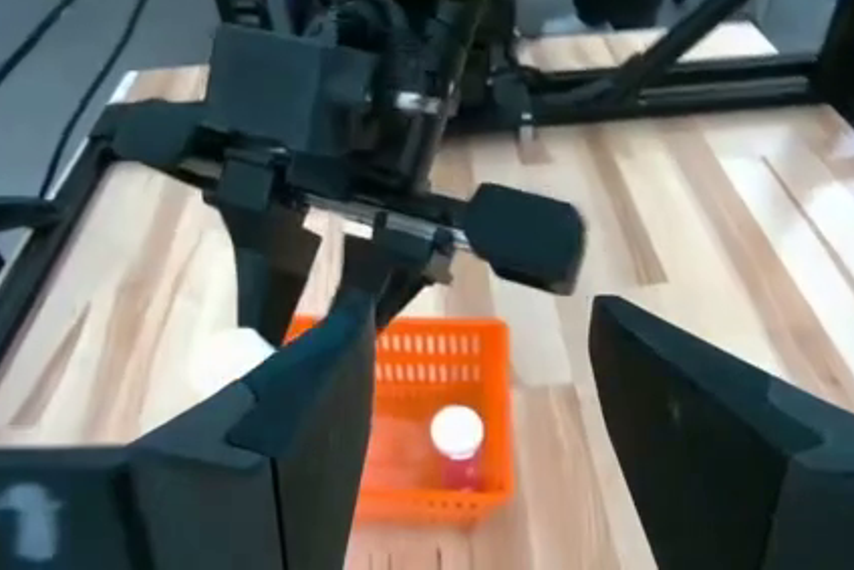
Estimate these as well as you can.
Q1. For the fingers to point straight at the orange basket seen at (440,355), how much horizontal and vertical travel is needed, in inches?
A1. left by 0.2 and down by 6.6

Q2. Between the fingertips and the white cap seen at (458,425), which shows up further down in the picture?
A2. the white cap seen at (458,425)

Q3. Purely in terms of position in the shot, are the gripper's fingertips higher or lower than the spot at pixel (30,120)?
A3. lower

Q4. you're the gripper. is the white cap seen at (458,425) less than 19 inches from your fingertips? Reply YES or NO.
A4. YES

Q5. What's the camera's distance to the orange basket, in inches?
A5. 16.1

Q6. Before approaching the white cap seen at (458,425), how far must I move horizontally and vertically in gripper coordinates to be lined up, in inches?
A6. right by 0.2 and down by 6.3

